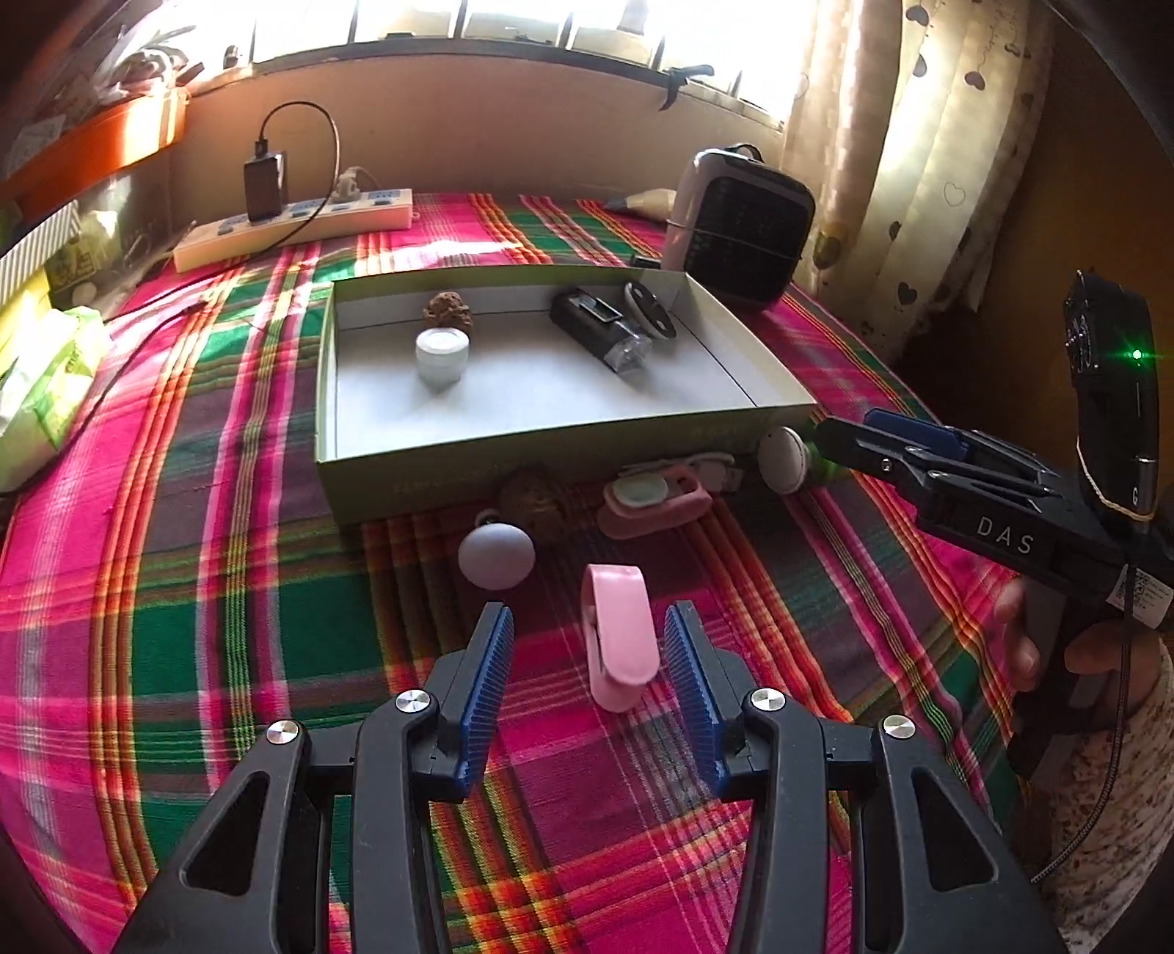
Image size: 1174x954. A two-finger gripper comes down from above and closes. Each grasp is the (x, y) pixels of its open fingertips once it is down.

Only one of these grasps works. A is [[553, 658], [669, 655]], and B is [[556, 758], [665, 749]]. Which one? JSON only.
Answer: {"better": "A", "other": "misses"}

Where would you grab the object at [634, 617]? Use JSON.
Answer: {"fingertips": [[554, 643], [666, 641]]}

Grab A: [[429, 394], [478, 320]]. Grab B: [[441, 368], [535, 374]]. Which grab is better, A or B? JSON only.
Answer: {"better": "A", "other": "finger_hits_object"}

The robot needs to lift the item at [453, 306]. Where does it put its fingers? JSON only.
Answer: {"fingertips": [[401, 349], [487, 352]]}

